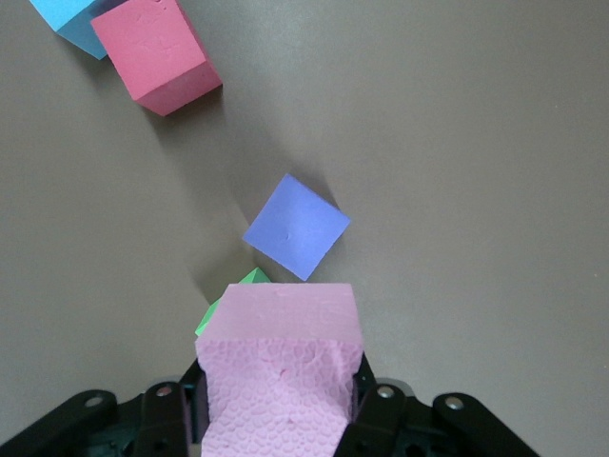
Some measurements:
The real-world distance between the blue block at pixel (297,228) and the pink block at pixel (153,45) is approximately 16.3 centimeters.
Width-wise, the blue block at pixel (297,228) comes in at 5.8 centimeters.
